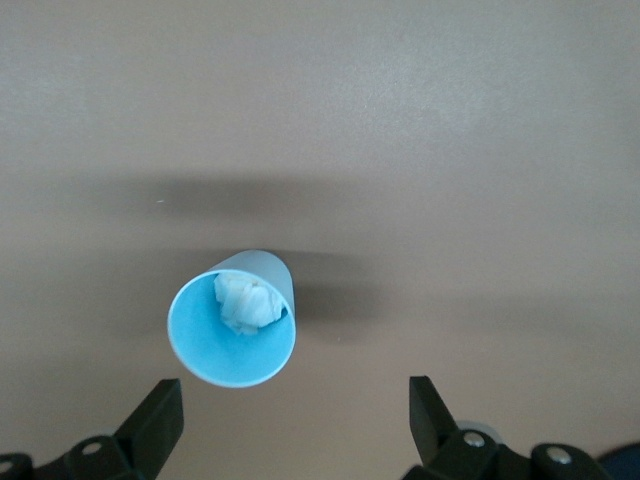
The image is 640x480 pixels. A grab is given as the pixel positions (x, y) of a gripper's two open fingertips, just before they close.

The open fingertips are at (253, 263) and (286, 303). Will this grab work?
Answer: No

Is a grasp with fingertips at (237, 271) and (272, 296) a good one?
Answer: No

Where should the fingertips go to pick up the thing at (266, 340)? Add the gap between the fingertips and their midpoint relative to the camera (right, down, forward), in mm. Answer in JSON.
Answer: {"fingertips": [[202, 258], [304, 314]], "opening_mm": 90, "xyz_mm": [-53, 35, 301]}

